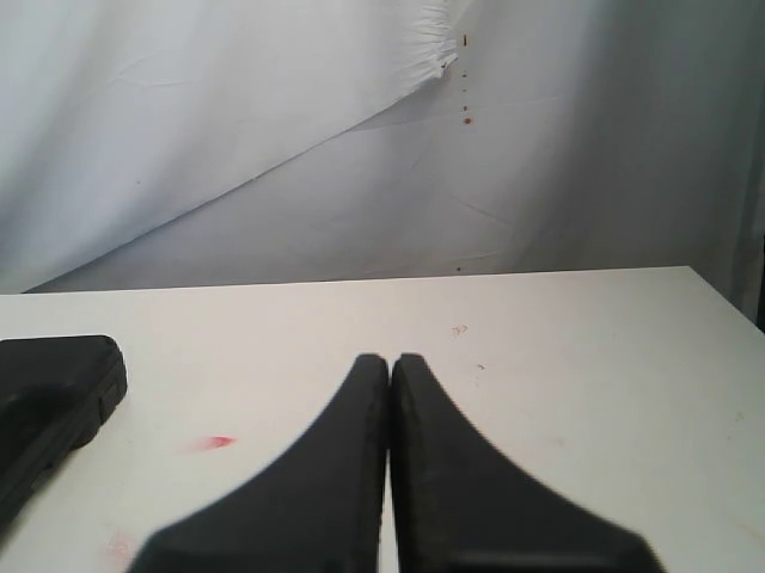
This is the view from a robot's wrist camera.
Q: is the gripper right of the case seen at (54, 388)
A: yes
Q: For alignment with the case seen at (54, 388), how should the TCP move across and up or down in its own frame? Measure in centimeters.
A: The in-plane displacement from the gripper axis to the case seen at (54, 388) amounts to 24.2 centimeters left and 17.0 centimeters down.
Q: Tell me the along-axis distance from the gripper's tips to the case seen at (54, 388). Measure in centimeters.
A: Ignoring sideways offset, the case seen at (54, 388) is ahead of the fingertips along the gripper's pointing direction by 28.5 centimeters.
